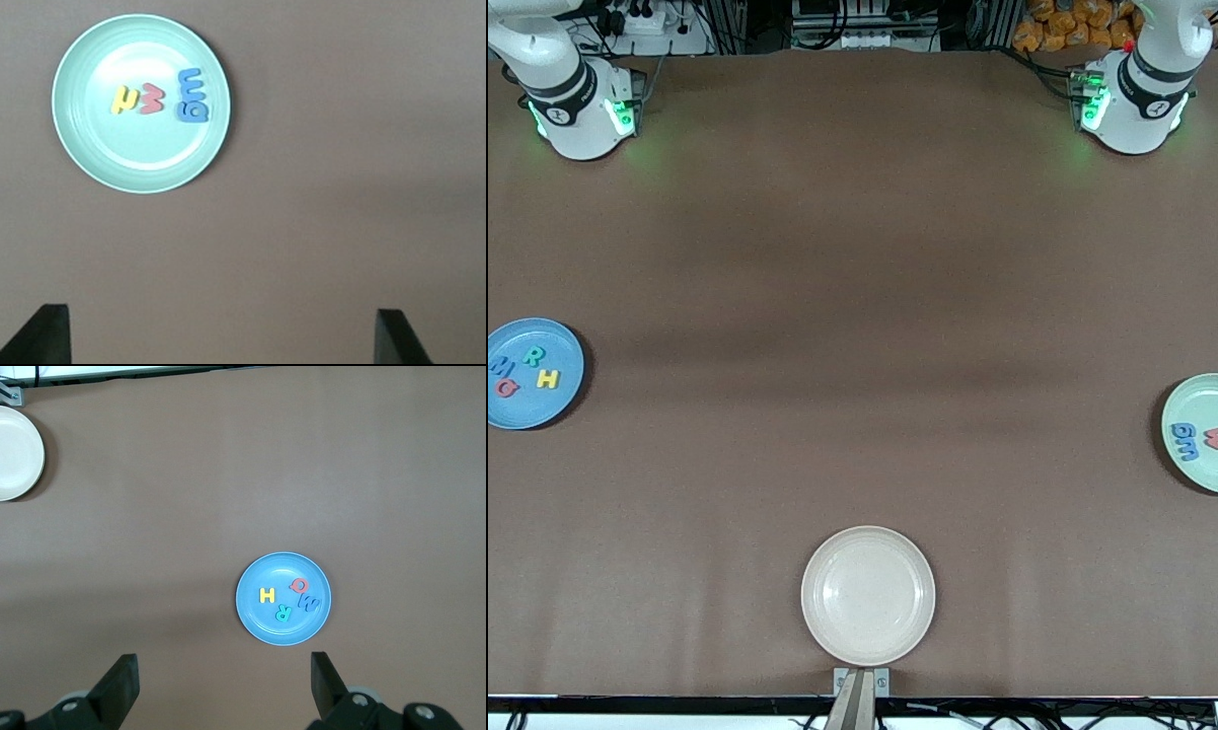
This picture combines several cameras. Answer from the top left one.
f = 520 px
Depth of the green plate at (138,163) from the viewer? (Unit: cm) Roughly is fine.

60

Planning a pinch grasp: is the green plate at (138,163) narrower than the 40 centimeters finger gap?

Yes

